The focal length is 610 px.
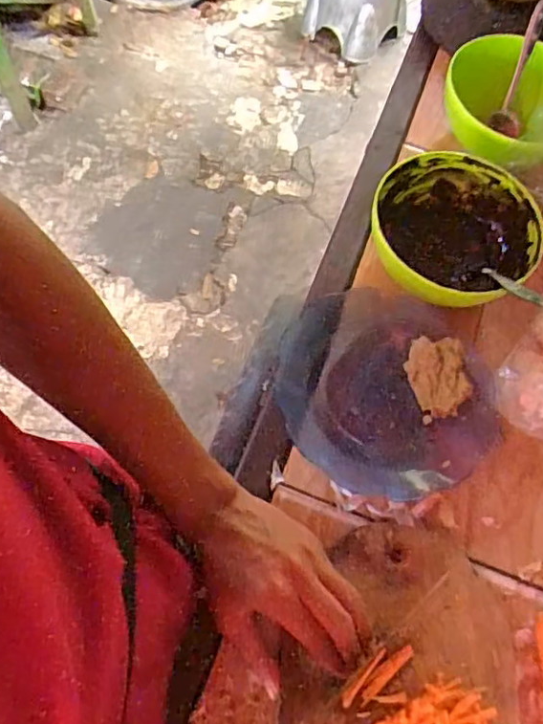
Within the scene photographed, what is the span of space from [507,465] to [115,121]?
1.587 meters

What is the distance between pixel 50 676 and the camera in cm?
26.7

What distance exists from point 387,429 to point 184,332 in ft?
3.376

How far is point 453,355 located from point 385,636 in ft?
0.755

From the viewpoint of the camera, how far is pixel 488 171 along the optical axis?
22.22 inches

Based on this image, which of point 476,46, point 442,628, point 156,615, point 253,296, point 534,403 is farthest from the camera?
point 253,296

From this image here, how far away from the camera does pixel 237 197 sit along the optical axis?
1683mm

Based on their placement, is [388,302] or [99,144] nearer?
[388,302]

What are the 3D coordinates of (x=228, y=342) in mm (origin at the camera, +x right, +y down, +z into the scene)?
(-103, -49, 1485)

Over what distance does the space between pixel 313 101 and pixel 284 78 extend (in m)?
0.162

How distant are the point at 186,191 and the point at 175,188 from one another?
33 mm

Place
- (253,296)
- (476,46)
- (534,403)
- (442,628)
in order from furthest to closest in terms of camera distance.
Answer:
(253,296)
(476,46)
(534,403)
(442,628)

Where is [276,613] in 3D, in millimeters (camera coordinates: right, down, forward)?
(4, 169, 424)

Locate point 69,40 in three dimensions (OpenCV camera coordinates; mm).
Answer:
(-642, -1019, 1872)

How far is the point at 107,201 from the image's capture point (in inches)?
64.79

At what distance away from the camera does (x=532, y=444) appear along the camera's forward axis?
53.2 centimetres

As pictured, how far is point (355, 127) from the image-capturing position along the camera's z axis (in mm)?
1753

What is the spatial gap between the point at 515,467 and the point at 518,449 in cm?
1.5

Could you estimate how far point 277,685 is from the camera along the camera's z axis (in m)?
0.437

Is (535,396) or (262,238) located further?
(262,238)

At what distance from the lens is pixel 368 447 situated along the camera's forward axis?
20.12 inches

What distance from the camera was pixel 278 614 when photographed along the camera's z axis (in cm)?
42.4

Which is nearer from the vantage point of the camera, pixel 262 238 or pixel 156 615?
pixel 156 615
